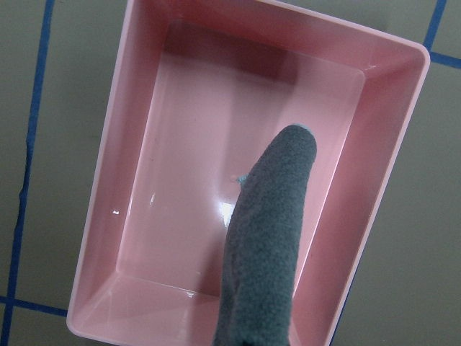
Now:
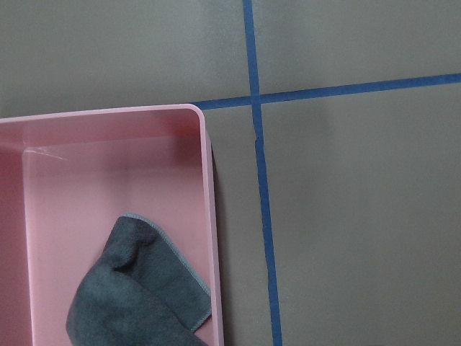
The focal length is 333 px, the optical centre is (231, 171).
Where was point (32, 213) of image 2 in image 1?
[161, 89]
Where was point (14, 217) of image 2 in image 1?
[147, 88]
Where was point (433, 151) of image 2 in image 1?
out of view
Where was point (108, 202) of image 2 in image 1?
[243, 105]
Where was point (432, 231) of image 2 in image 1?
out of view
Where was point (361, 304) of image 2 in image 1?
[433, 266]
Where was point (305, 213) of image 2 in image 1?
[422, 176]
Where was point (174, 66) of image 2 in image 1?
out of view
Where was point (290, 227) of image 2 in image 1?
[404, 184]
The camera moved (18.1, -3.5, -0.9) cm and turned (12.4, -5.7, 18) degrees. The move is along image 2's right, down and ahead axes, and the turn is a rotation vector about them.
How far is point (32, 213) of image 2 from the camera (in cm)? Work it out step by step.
Same point in image 1: (161, 89)
Lens distortion: small
With the camera's turn undone = (161, 89) rotated by (-12.4, 5.7, -18) degrees = (186, 182)
Shift in x = 186 - 32 = 154 px
Pixels from centre = 186 - 231 = -45 px
Depth = (focal length × move right - pixels from centre × move ahead) / shift = (333 × 18.1 - (-45) × (-0.9)) / 154 = (6027.3 - 40.5) / 154 = 5986.8 / 154 = 38.9 cm
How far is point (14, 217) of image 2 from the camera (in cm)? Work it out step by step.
Same point in image 1: (147, 88)
Lens distortion: small
With the camera's turn undone = (147, 88) rotated by (-12.4, 5.7, -18) degrees = (173, 185)
Shift in x = 173 - 14 = 159 px
Pixels from centre = 173 - 231 = -58 px
Depth = (focal length × move right - pixels from centre × move ahead) / shift = (333 × 18.1 - (-58) × (-0.9)) / 159 = (6027.3 - 52.2) / 159 = 5975.1 / 159 = 37.6 cm
